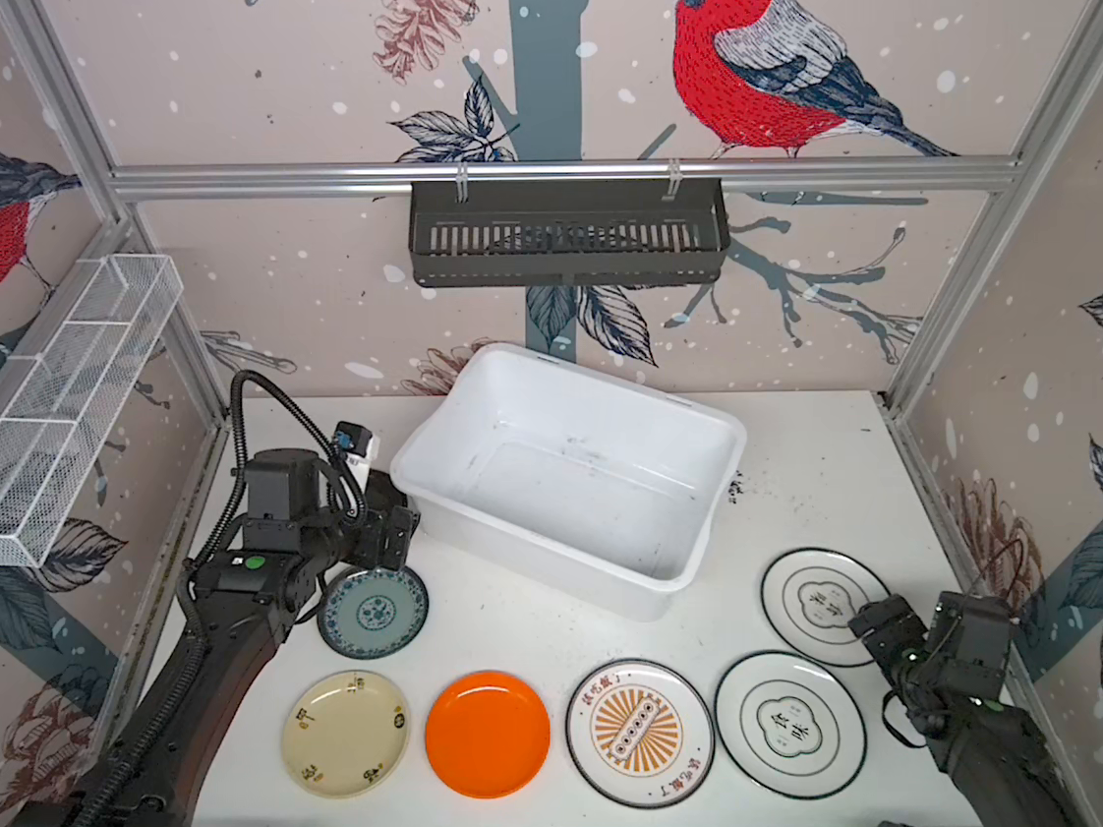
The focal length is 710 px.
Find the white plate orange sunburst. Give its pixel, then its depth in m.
(639, 729), 0.870 m
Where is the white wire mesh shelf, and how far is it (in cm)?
(77, 359), 85.4 cm
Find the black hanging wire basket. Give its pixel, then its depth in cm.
(537, 233), 107.1 cm
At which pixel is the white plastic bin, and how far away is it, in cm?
(597, 483), 112.8 cm
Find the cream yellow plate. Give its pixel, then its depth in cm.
(347, 728), 87.6 cm
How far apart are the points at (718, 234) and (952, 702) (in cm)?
60.9
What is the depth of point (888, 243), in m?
1.052
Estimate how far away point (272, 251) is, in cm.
105.7
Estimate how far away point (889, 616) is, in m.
0.802
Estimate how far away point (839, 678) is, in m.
0.906
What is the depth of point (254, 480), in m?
0.622
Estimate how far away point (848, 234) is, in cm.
103.8
